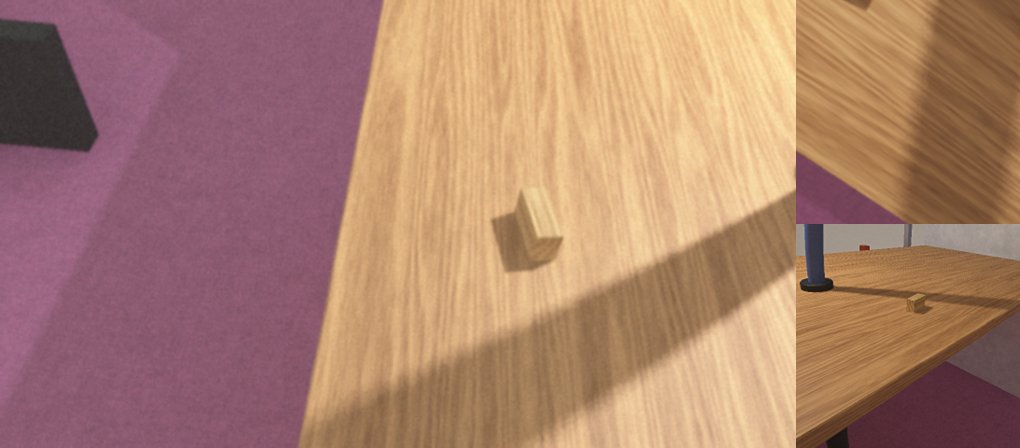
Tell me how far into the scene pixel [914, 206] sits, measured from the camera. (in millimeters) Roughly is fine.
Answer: 444 millimetres
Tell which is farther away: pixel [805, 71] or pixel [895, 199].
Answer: pixel [895, 199]
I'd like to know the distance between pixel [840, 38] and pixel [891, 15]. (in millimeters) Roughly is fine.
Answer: 41 millimetres
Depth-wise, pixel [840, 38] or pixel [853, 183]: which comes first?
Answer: pixel [840, 38]
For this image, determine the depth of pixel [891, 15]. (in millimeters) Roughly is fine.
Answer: 354 millimetres
